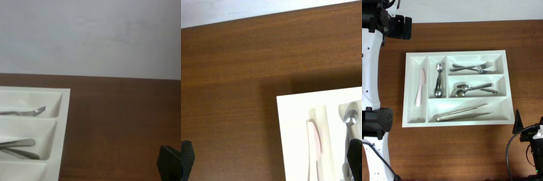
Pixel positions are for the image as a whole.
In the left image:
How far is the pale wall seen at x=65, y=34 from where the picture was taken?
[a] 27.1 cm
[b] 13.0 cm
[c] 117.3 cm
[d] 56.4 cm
[d] 56.4 cm
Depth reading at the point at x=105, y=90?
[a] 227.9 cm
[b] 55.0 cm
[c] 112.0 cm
[b] 55.0 cm
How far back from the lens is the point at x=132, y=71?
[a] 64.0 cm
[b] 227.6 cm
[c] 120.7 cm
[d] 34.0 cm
[a] 64.0 cm
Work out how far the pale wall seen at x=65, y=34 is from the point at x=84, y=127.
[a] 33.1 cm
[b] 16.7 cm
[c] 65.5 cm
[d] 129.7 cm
[a] 33.1 cm
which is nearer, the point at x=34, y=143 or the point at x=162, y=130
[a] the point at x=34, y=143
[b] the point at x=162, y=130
[a] the point at x=34, y=143
